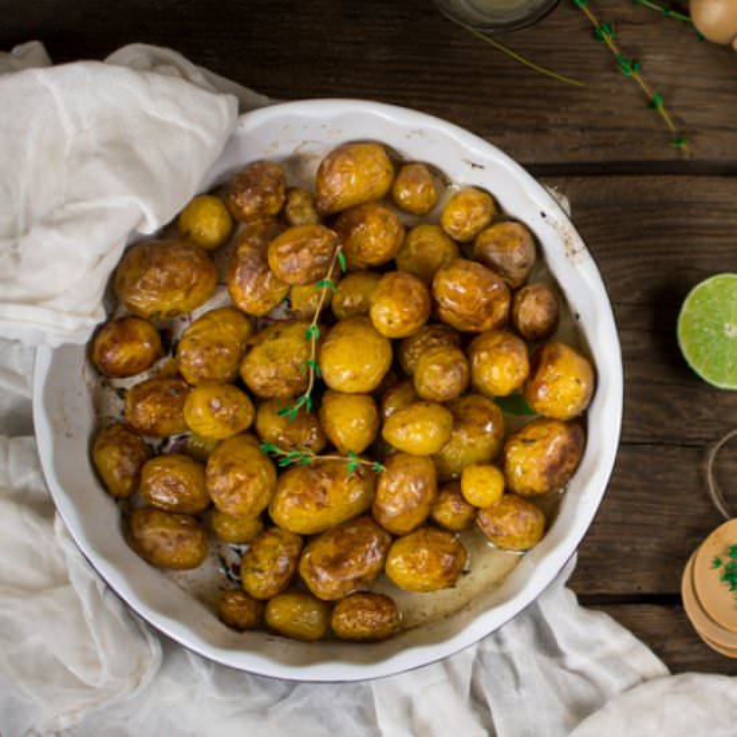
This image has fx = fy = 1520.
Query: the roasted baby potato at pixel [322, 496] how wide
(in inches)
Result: 1.2 inches
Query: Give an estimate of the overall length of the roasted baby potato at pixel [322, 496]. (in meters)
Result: 0.052 meters
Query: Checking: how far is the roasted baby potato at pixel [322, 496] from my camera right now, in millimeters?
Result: 718 millimeters
